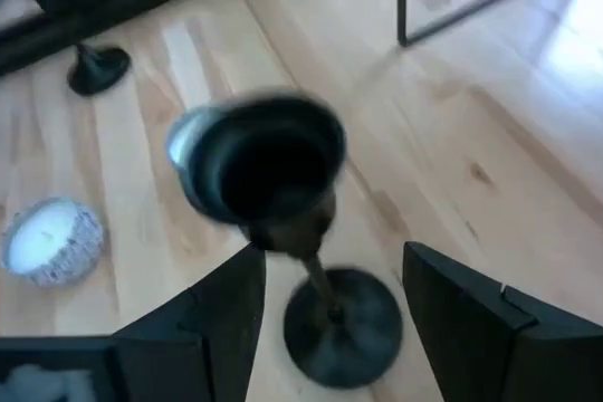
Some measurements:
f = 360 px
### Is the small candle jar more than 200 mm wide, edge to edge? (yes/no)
No.

